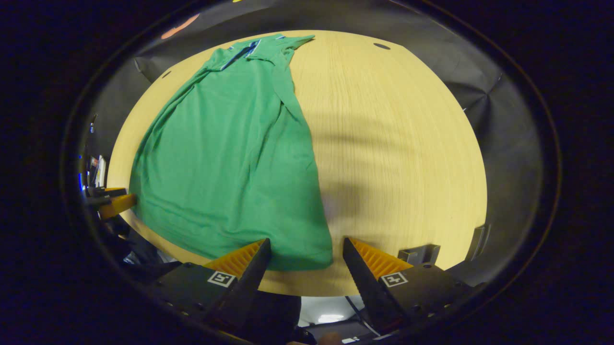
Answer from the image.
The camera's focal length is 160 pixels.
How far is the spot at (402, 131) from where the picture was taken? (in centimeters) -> I'd say 15.8cm.
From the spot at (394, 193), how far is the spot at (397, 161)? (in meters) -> ~0.040m
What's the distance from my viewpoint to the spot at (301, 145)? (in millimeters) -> The spot at (301, 145) sits about 153mm away.
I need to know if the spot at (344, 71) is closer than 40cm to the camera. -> Yes
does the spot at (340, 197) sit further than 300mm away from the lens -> No
